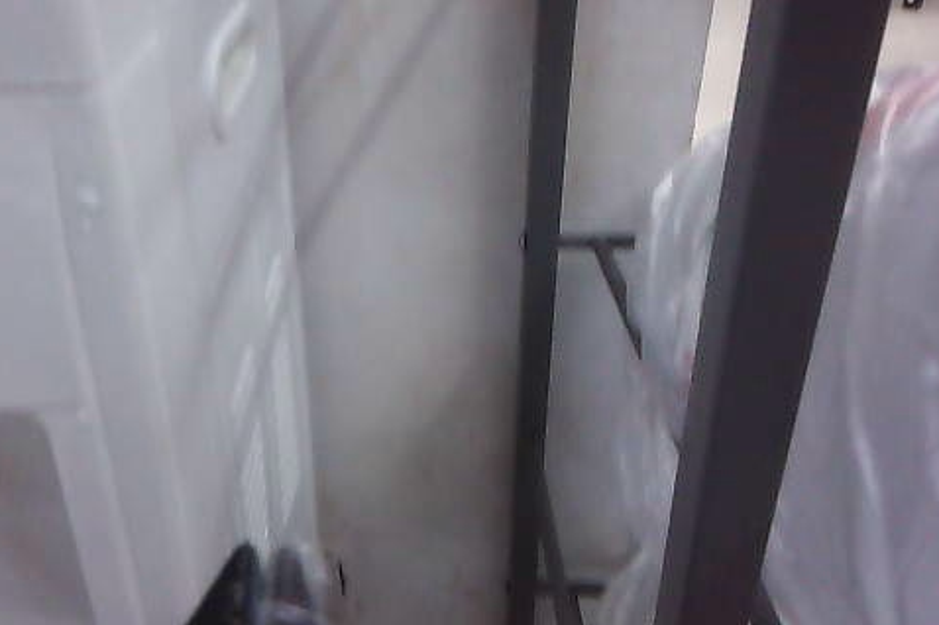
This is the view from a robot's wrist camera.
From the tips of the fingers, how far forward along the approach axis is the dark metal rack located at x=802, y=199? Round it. 10 cm
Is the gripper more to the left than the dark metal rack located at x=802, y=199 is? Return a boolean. true
